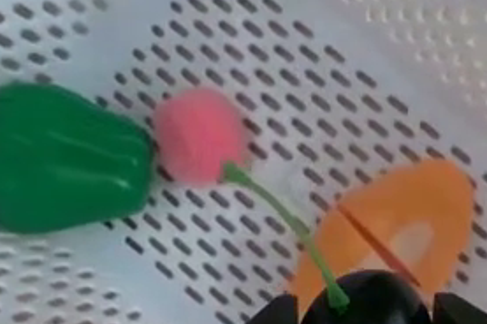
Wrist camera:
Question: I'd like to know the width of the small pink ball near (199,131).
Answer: I'd say 2.9cm.

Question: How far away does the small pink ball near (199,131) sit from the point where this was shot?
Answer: Estimated at 18.5cm.

